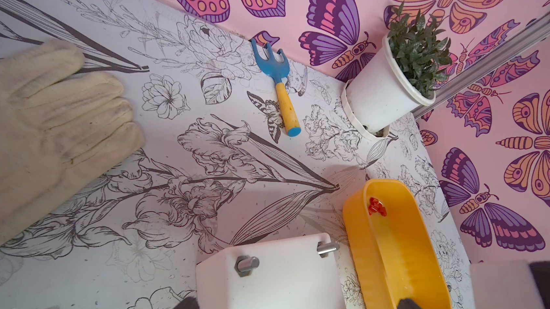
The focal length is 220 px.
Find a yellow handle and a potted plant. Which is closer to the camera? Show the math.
Yellow handle: pixel (279, 86), depth ≈ 40.7 cm
Potted plant: pixel (386, 93), depth ≈ 45.3 cm
Comparison: 40.7 < 45.3
Closer: yellow handle
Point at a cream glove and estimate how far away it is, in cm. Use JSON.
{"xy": [48, 123], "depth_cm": 20.8}
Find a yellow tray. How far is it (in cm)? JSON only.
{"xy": [363, 266], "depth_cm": 35.3}
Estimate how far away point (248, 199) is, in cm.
30.8
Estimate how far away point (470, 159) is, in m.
0.69
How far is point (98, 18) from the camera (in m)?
0.28
